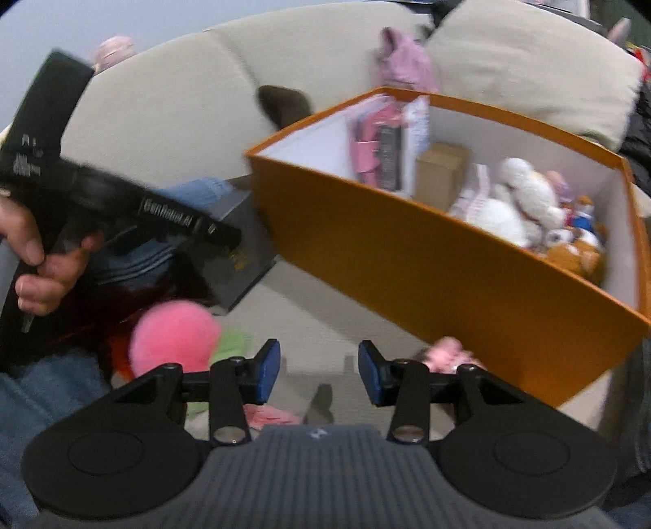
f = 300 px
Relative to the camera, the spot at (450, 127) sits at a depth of 304 mm.
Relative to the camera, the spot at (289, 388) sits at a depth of 227 mm.
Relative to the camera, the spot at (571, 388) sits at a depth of 137 mm.
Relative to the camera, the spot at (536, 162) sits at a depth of 249 mm.
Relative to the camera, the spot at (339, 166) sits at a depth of 340 mm.
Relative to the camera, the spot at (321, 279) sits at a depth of 293 mm.
